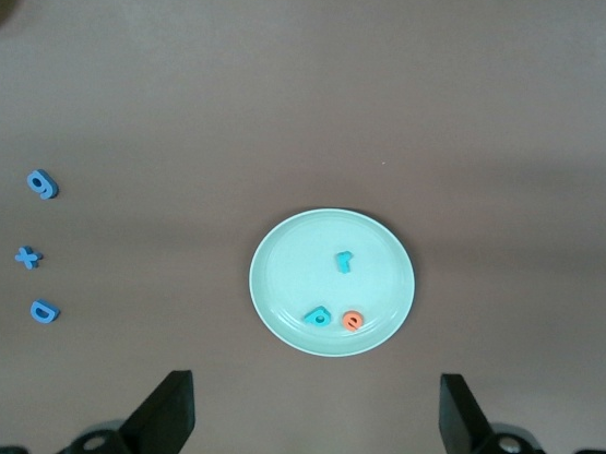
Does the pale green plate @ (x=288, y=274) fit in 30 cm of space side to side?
yes
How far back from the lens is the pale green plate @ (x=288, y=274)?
52.8 cm
